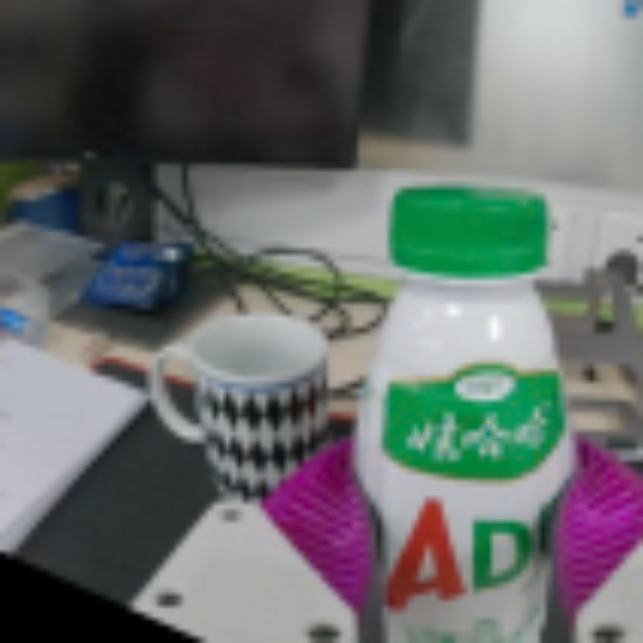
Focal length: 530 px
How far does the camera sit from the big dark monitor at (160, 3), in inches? approximately 17.0 inches
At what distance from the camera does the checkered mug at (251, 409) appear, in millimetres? approximately 275 millimetres
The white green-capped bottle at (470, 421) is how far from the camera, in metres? approximately 0.100 metres
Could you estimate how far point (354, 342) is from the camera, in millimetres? approximately 521 millimetres
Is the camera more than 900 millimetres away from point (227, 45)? no
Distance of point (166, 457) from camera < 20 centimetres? no
